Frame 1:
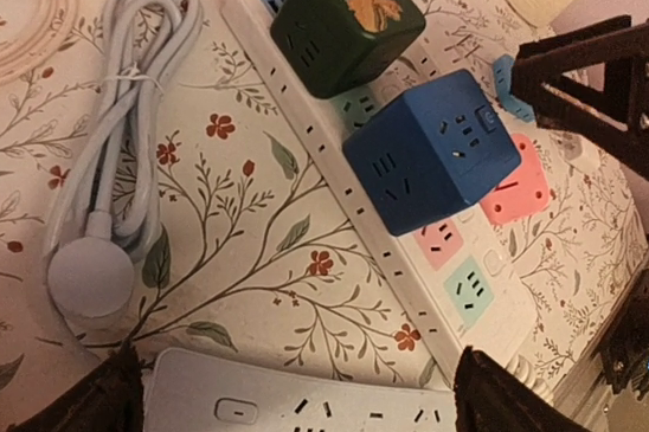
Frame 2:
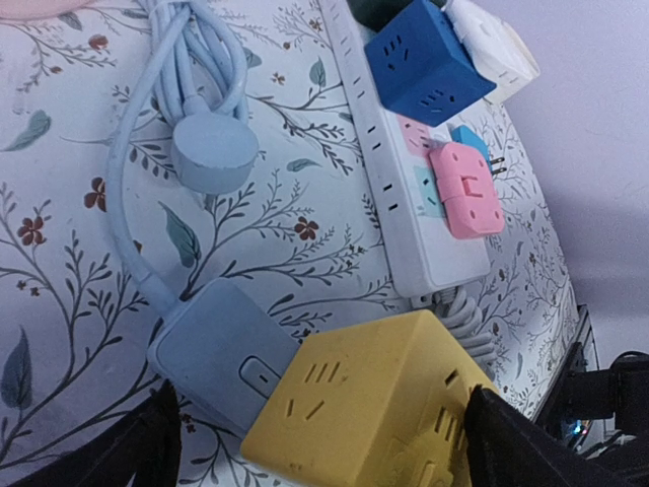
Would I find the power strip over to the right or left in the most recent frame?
Right
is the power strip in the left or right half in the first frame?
Left
